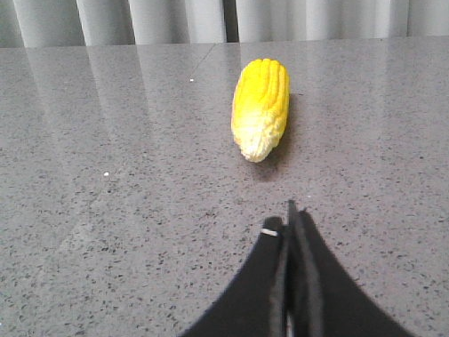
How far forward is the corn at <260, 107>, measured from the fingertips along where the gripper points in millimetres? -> Around 225 mm.
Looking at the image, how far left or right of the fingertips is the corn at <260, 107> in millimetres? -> Left 21 mm.
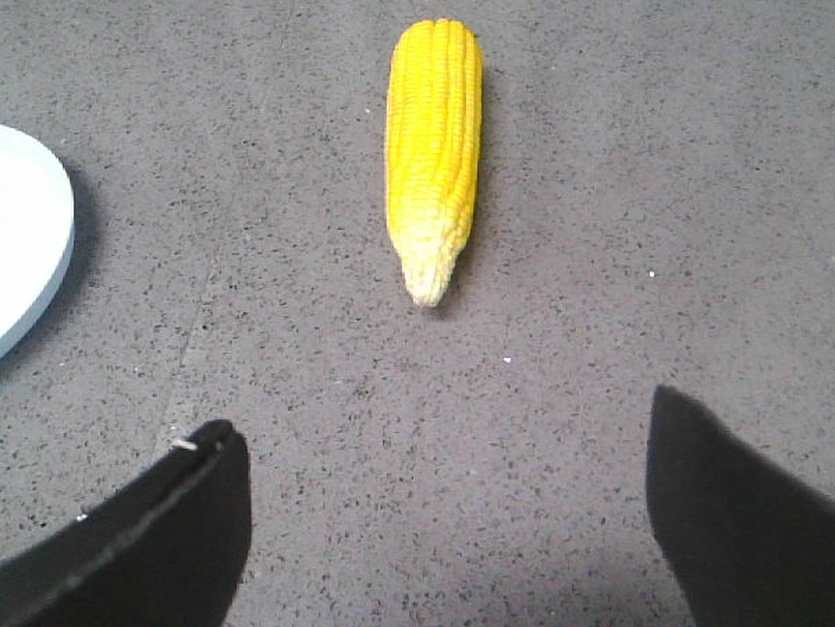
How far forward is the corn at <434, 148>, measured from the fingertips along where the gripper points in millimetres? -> Around 233 mm.
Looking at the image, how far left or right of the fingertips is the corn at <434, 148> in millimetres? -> Left 7 mm.
